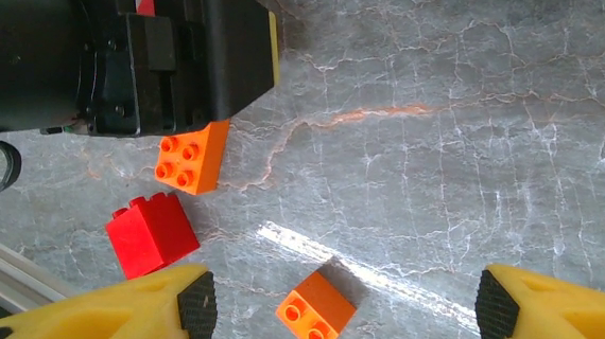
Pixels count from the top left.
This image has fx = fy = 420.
Teleop here, how wide is the orange brick at (314,310) so I can set the jaws? Answer in a sentence.
=> My estimate is 0.031 m.
Range to the orange brick at (314,310)? Answer in a sentence.
=> I'd estimate 0.204 m.
